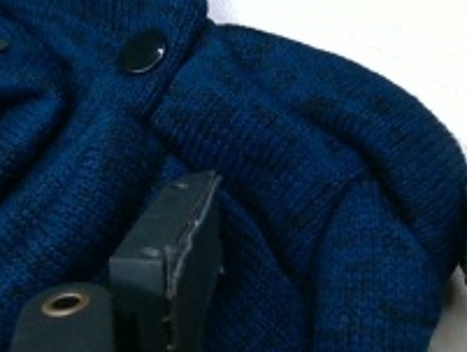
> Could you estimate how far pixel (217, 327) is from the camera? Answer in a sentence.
I'd say 9.0 centimeters.
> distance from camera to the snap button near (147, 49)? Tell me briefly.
Depth: 10.5 centimeters.
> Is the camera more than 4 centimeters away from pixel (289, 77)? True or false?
true
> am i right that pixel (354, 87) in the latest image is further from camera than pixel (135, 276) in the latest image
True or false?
true
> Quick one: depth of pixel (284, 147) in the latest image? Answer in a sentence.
The depth is 9.1 centimeters.
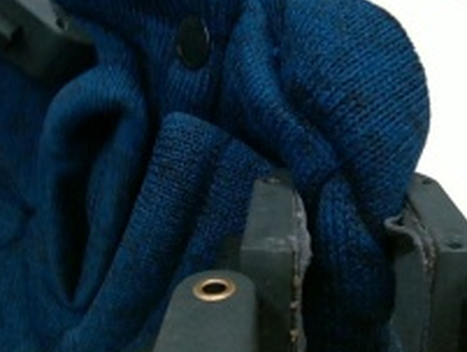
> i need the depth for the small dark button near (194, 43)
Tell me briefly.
Approximately 12.7 centimeters.
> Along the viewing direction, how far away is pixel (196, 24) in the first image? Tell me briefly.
Estimated at 10.5 centimeters.
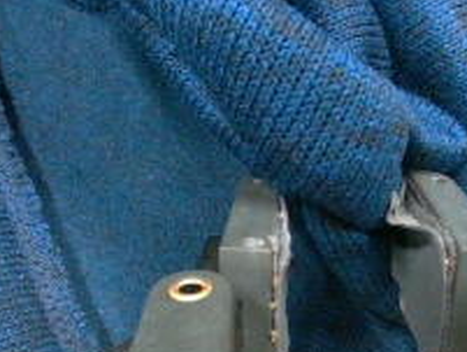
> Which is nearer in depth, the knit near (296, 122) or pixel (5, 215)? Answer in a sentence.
I'd say the knit near (296, 122).
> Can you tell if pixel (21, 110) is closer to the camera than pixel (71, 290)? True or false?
false
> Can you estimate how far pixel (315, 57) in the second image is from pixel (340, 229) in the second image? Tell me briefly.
About 3.2 centimeters apart.
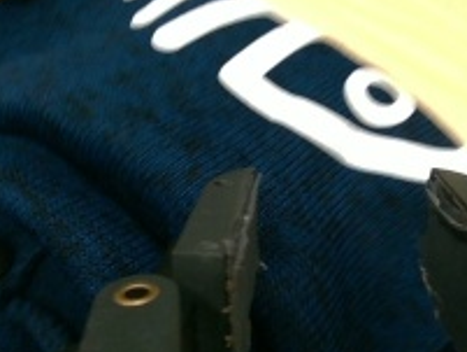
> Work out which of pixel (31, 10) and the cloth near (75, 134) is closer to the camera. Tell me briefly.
Looks like the cloth near (75, 134).
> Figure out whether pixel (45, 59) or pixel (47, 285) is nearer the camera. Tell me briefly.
Pixel (47, 285).
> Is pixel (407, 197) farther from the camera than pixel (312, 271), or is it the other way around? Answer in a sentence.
The more distant is pixel (407, 197).
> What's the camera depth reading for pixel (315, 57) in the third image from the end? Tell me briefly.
Around 9.3 centimeters.
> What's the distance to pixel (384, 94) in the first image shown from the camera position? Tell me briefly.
Looks like 9.2 centimeters.
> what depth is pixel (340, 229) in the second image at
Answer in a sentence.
It's roughly 9.0 centimeters from the lens.
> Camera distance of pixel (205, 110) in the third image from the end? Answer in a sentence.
That's 12.0 centimeters.
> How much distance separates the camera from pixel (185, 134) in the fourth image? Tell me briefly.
Roughly 12.8 centimeters from the viewpoint.
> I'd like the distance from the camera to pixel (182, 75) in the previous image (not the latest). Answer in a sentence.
I'd say 8.9 centimeters.
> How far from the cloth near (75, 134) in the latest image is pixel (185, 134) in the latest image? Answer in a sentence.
They're about 2.5 centimeters apart.
